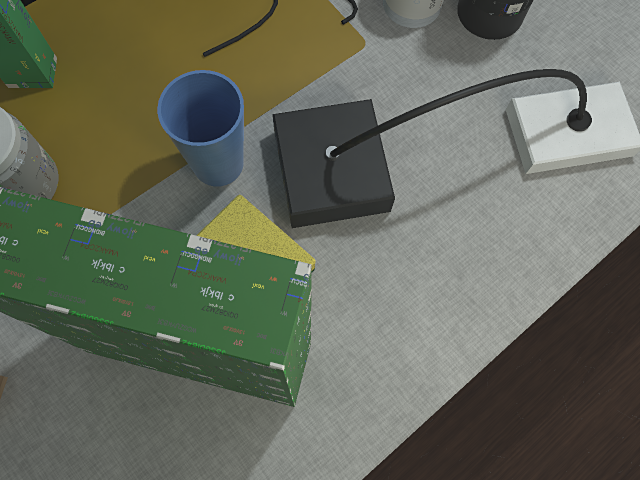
The estimated depth of the box at (156, 296) from the camera is 34.0 cm.
The range from the camera to the cup at (206, 119) is 62.7 cm.
Measured from the camera, the point at (255, 202) is 64.8 cm away.
The cup at (206, 119) and the box at (156, 296) sit about 32.4 cm from each other.
